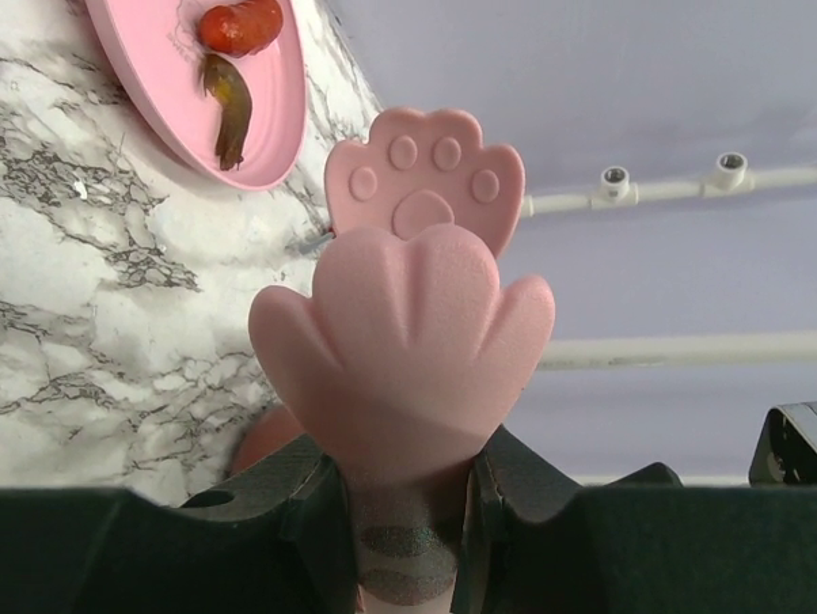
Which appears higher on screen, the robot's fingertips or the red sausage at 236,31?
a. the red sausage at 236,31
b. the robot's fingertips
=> a
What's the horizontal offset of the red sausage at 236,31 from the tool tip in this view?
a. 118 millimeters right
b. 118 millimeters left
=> b
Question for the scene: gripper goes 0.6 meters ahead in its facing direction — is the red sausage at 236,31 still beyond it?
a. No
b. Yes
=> a
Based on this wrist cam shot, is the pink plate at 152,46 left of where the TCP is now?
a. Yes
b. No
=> a
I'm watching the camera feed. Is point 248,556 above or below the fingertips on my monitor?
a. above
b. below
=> b
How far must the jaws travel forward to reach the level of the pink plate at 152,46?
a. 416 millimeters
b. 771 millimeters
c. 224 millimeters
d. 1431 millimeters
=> c
